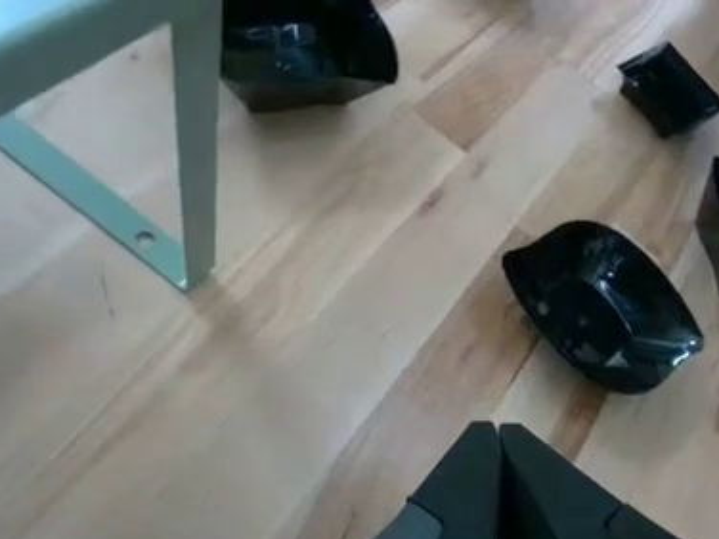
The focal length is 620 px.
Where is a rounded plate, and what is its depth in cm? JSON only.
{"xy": [601, 312], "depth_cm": 29.6}
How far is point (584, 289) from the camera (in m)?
0.298
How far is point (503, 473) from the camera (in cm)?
8.6
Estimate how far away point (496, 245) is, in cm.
31.7
